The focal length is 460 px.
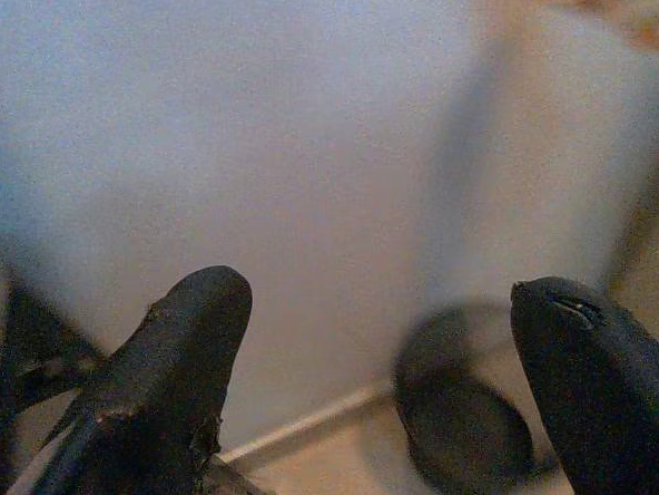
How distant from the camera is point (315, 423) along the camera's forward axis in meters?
0.762

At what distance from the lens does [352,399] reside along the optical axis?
30.04 inches

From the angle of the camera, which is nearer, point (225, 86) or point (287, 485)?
point (225, 86)

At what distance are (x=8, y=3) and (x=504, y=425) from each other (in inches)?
33.49

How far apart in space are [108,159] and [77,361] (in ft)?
0.492

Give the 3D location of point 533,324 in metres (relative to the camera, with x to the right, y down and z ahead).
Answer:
(0.041, 0.016, 0.090)

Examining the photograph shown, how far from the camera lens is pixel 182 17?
0.257 m

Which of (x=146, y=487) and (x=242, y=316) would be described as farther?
(x=242, y=316)

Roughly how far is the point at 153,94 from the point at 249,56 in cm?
6.3

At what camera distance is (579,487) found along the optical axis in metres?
0.073

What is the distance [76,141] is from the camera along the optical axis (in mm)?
282

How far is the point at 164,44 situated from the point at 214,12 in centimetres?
3.4

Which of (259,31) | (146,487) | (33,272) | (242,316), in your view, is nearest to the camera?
(146,487)

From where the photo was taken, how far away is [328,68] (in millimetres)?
314

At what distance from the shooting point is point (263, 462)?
2.609ft

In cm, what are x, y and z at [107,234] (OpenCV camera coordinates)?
(-16.1, -0.9, 33.5)

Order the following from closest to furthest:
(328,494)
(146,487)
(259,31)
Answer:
(146,487), (259,31), (328,494)

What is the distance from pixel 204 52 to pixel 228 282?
0.225 m

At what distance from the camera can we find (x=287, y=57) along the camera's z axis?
11.68 inches

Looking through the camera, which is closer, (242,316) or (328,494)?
(242,316)

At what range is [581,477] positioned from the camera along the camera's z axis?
0.072m

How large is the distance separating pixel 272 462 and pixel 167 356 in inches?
32.74

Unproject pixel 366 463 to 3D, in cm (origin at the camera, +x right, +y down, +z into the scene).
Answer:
(6.7, 38.4, 80.1)
